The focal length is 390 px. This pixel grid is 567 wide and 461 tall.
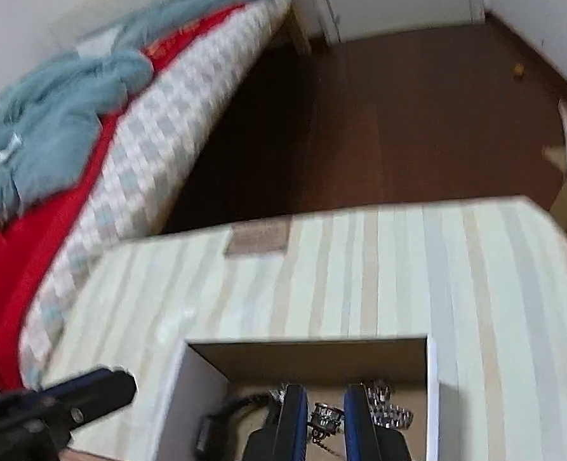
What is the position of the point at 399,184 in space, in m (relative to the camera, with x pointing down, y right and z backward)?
(-0.137, 0.326, -1.080)

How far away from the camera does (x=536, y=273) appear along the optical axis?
273 millimetres

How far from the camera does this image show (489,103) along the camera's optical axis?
48.34 inches

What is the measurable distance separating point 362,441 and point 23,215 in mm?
826

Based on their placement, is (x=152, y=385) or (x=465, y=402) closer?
(x=465, y=402)

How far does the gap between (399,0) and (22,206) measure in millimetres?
2044

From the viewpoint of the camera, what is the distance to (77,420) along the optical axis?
0.128 m

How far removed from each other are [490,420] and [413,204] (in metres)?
0.841

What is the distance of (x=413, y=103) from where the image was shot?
1.364 meters

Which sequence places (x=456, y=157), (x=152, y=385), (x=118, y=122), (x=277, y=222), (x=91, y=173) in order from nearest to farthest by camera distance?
(x=152, y=385), (x=277, y=222), (x=91, y=173), (x=118, y=122), (x=456, y=157)

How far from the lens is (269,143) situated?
147.2 cm

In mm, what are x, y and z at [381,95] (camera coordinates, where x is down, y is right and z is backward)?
(-552, 374, -1476)

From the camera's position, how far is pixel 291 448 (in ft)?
0.256

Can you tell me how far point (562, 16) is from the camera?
0.953 meters

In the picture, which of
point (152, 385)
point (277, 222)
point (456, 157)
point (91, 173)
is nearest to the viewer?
point (152, 385)

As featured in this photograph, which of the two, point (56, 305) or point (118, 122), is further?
point (118, 122)

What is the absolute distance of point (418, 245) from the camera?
343 millimetres

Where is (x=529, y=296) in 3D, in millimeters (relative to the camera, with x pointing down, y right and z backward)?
(46, 195, -264)

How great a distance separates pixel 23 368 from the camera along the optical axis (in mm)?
412

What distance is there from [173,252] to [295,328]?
0.209m

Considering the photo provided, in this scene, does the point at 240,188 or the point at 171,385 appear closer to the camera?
the point at 171,385

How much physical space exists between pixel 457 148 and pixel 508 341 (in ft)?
3.247

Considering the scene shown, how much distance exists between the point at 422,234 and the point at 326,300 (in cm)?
10.9
